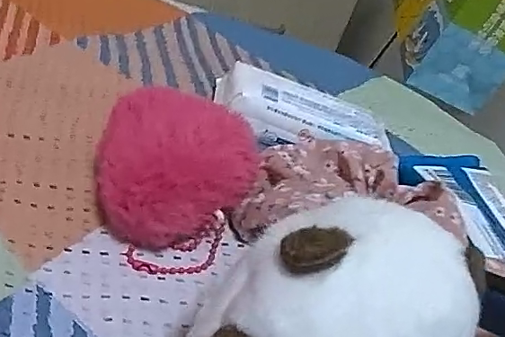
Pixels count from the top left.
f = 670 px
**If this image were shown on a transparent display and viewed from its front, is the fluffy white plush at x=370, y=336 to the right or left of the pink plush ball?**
right

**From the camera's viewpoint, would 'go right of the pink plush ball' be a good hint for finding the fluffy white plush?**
yes

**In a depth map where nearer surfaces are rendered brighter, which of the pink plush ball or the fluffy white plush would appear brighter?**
the fluffy white plush

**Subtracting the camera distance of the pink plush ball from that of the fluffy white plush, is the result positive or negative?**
negative

